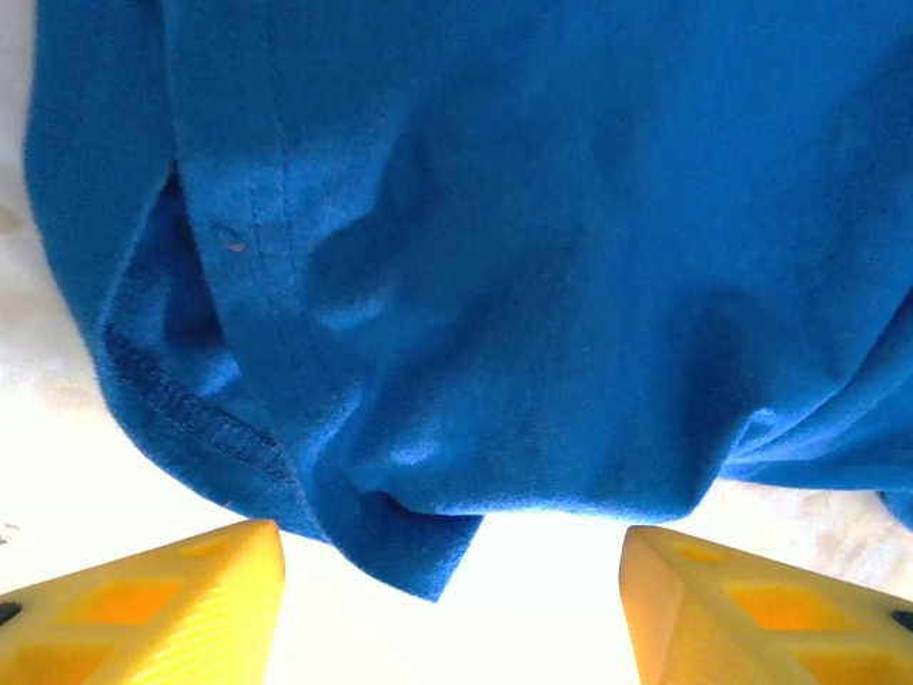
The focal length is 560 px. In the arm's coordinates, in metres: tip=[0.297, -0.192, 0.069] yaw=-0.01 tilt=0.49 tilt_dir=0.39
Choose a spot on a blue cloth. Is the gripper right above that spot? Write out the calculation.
Blue cloth: at (410, 267)
Spot straight below the gripper: (372, 452)
Error right in the image ≈ 0.010 m
Error up in the image ≈ 0.042 m
Image right, in the arm's axes = (cos(yaw), sin(yaw)) = (cos(-0.01), sin(-0.01)) = (1.000, -0.010)
Image up, in the arm's axes = (-sin(yaw), cos(yaw)) = (0.010, 1.000)
Move = error right × image right + error up × image up = 0.010 × (1.000, -0.010) + 0.042 × (0.010, 1.000) = (0.010, 0.042) m
New position = tip + move = (0.297, -0.192) + (0.010, 0.042) = (0.307, -0.150) m
Length of the move = √(0.010² + 0.042²) = 0.043 m
Lined up (within 0.02 m)? 0.043 ≥ 0.02, so no
